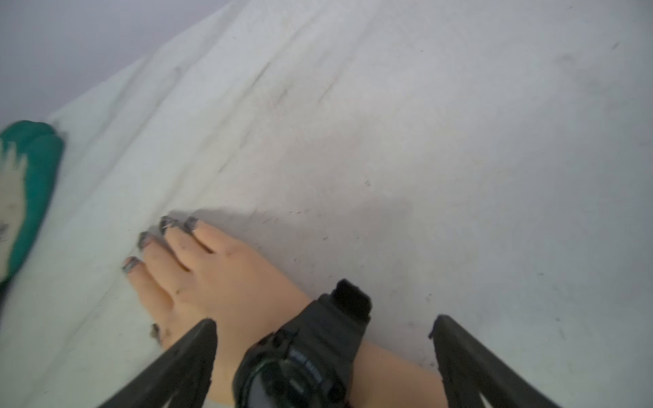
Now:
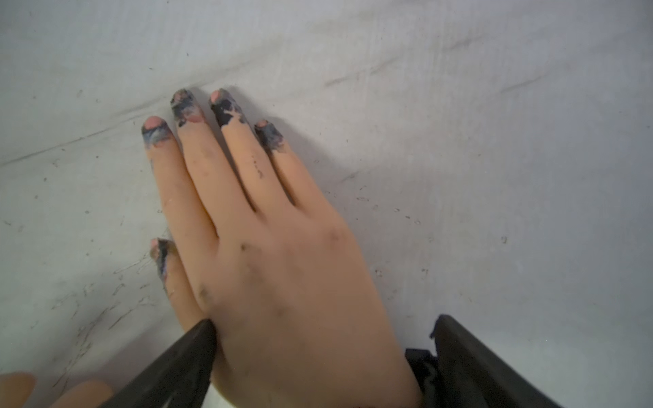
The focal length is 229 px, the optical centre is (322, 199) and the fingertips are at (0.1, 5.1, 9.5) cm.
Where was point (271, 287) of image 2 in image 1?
[202, 305]
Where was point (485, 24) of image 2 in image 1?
[290, 75]
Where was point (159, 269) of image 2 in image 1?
[157, 341]
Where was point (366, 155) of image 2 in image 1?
[257, 194]
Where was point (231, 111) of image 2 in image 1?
[166, 225]
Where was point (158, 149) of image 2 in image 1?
[132, 272]
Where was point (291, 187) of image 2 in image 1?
[206, 244]
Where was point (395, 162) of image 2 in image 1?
[275, 185]
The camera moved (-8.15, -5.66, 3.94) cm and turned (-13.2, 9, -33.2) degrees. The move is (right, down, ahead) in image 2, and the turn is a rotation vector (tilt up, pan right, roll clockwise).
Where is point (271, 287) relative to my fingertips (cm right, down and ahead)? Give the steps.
Match in image 1: (202, 305)
Lens distortion: small
Corrected for the turn = (202, 305) rotated by (13.2, -9, 33.2) degrees = (132, 160)
Parallax in x = 132 - 271 = -139 px
Pixels from centre = 132 - 322 = -190 px
Depth = (focal length * move right - pixels from centre * move ahead) / parallax = (229 * (-8.15) - (-190) * 3.94) / (-139) = (-1866.35 - (-748.6)) / (-139) = -1117.75 / (-139) = 8.0 cm
Right of the camera: about -1.8 cm
Down from the camera: about 2.9 cm
Offset = (right, down, depth) - fingertips = (-1.8, 2.9, 8.0) - (0.1, 5.1, 9.5) = (-1.9, -2.2, -1.5) cm
Between the fingers? no
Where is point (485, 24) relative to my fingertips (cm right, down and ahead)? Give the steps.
Match in image 1: (290, 75)
Lens distortion: small
Corrected for the turn = (290, 75) rotated by (13.2, -9, 33.2) degrees = (351, -11)
Parallax in x = 351 - 485 = -134 px
Pixels from centre = 351 - 322 = 29 px
Depth = (focal length * move right - pixels from centre * move ahead) / parallax = (229 * (-8.15) - 29 * 3.94) / (-134) = (-1866.35 - 114.26) / (-134) = -1980.61 / (-134) = 14.8 cm
Right of the camera: about 10.6 cm
Down from the camera: about -10.6 cm
Offset = (right, down, depth) - fingertips = (10.6, -10.6, 14.8) - (0.1, 5.1, 9.5) = (10.5, -15.7, 5.3) cm
Between the fingers? no
